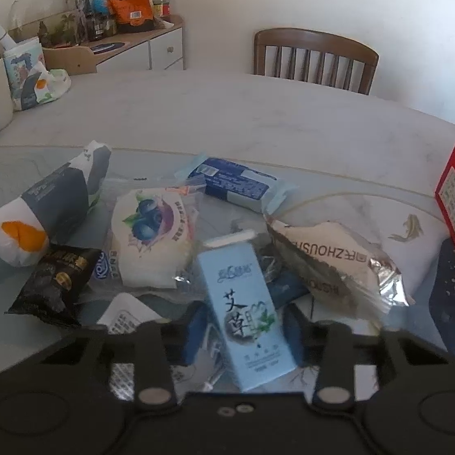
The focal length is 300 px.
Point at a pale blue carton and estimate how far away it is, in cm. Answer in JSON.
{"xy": [257, 353], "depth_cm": 12.5}
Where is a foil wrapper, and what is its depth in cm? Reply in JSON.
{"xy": [346, 270], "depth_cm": 15.8}
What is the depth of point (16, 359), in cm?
15.0
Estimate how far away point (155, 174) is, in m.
0.29
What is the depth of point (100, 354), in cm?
6.8
